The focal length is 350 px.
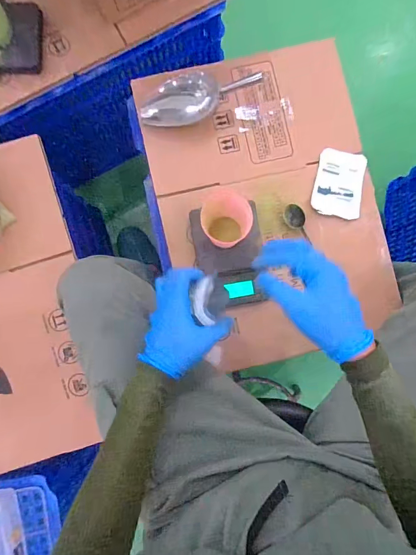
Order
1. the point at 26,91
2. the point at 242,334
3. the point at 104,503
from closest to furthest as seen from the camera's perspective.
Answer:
the point at 104,503 → the point at 242,334 → the point at 26,91

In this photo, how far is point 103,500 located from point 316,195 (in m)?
0.608

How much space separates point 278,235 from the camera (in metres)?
0.684

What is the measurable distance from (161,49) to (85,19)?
153 millimetres

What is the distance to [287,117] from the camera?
2.340ft

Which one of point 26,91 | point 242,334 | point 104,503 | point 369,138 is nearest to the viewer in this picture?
point 104,503

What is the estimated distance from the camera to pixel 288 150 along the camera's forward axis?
2.318 feet

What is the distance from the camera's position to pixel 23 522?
653mm

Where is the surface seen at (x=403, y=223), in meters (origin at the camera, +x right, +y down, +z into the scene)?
(0.543, -0.148, 0.962)

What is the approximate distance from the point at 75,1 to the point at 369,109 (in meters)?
0.867

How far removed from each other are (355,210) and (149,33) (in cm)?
55.0

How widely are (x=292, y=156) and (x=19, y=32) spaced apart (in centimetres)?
56.6

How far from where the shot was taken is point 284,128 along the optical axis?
0.712 m

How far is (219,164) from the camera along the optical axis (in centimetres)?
70.4

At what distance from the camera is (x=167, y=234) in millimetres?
695

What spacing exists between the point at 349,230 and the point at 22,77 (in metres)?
0.717

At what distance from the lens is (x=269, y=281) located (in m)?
0.411

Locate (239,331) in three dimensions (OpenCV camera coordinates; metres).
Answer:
(0.061, 0.103, 0.660)

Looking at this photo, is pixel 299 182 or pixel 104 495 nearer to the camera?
pixel 104 495

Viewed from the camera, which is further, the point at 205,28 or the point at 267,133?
the point at 205,28

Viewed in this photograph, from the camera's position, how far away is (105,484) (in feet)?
1.300

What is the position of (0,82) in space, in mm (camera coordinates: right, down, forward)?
(-408, -381, 736)
